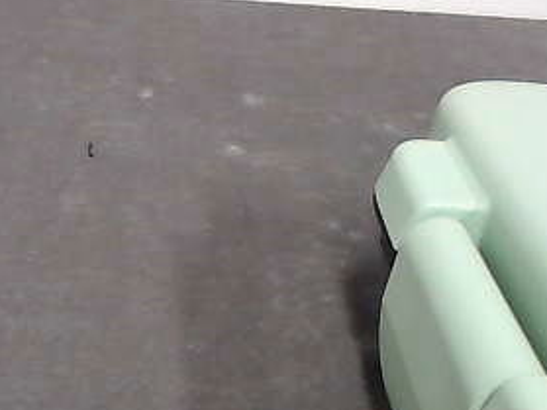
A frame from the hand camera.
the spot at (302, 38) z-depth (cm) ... 64.9
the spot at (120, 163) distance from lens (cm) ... 44.6
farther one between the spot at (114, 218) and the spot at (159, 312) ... spot at (114, 218)
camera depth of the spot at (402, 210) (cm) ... 29.3
